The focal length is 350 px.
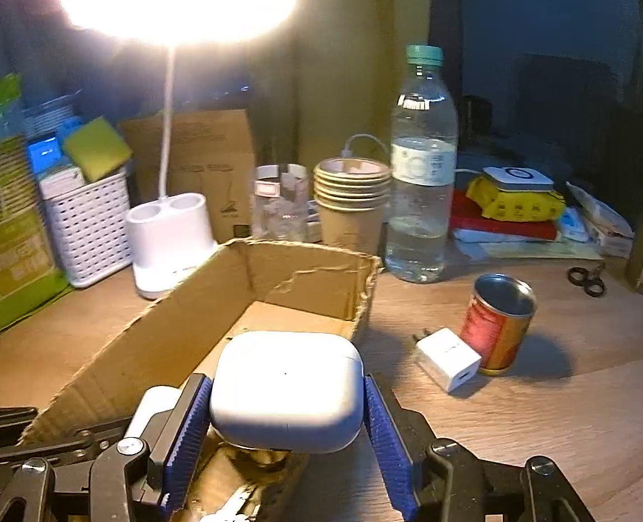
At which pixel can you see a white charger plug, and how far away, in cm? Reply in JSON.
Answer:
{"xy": [449, 360], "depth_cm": 23.6}

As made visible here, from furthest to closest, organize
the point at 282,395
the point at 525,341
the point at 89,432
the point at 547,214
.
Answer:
1. the point at 547,214
2. the point at 525,341
3. the point at 89,432
4. the point at 282,395

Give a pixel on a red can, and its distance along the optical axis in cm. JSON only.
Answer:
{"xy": [500, 323], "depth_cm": 22.4}

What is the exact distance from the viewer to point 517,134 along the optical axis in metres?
0.553

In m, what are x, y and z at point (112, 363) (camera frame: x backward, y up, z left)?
(-0.175, -0.061, 0.125)

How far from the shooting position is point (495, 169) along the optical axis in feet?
1.391

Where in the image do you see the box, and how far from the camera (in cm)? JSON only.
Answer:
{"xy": [292, 270], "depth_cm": 29.5}

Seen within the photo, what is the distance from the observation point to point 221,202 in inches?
15.74

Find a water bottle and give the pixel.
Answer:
(421, 174)

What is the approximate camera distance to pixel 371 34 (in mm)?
388

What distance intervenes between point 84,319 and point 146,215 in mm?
136

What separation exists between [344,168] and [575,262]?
1.150 ft

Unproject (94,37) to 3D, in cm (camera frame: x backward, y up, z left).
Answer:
(-36.5, 35.6, 33.3)

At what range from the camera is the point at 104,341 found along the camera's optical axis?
0.878 ft

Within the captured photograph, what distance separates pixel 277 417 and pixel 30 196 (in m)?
0.352

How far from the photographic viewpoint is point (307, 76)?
1.399 ft

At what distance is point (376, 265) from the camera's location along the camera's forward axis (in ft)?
0.826

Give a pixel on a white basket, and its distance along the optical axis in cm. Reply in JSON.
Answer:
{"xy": [89, 225], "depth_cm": 31.7}

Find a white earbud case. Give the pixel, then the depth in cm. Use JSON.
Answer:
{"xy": [286, 371], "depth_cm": 10.7}

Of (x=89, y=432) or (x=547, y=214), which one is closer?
(x=89, y=432)

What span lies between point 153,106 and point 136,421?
442 millimetres

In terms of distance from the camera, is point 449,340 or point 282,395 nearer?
point 282,395

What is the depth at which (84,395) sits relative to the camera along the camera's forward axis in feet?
0.501
